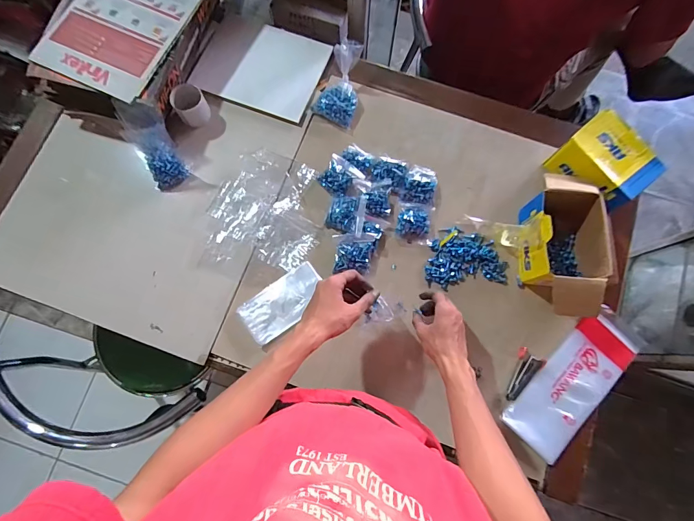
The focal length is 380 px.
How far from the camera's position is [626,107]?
5.429 ft

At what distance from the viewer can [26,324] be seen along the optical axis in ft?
4.89

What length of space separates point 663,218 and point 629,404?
0.78m

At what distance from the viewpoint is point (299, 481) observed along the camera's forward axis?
29.4cm

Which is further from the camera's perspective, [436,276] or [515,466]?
[436,276]

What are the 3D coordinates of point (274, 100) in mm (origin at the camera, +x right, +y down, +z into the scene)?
(-147, -321, 760)

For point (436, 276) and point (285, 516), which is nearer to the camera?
point (285, 516)

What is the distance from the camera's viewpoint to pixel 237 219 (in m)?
0.71

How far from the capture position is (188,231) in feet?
2.31

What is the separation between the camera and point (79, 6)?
0.68m

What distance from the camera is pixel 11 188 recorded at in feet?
2.39

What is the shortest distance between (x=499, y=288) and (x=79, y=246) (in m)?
0.78

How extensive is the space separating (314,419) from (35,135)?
0.79 meters

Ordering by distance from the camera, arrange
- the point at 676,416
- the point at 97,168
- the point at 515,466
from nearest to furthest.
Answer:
the point at 515,466 < the point at 97,168 < the point at 676,416

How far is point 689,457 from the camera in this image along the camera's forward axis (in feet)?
4.37

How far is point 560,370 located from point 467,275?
0.736ft

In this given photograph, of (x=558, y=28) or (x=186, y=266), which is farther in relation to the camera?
(x=558, y=28)

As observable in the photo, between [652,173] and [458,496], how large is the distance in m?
0.62

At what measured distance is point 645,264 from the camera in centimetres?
124.8

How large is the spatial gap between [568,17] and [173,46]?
2.614ft

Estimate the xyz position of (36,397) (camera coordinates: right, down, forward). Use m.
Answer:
(-1.039, 0.458, 1.264)

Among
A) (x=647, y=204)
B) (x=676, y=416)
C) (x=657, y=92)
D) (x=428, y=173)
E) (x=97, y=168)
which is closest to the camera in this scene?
(x=428, y=173)

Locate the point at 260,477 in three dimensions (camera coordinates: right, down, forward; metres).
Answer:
(-0.067, 0.167, 0.291)
